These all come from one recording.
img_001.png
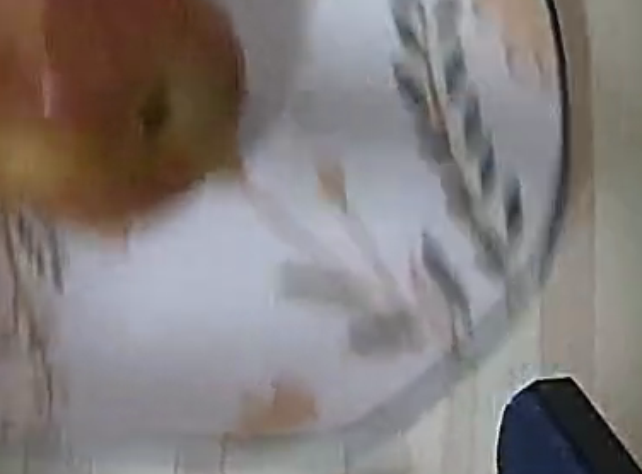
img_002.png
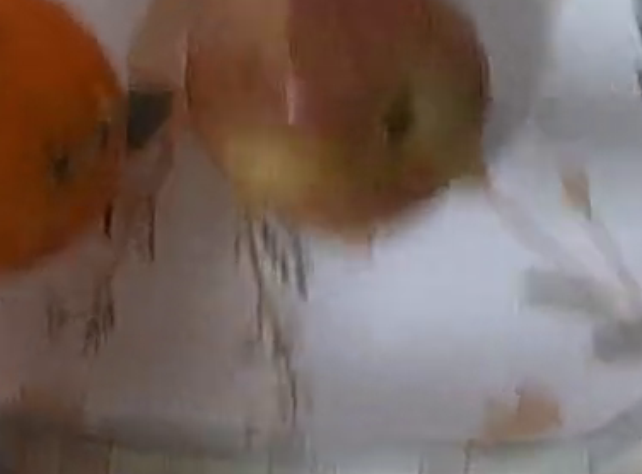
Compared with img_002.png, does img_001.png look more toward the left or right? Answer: right
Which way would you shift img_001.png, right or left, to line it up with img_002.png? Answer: right
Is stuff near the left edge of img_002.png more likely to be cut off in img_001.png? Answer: yes
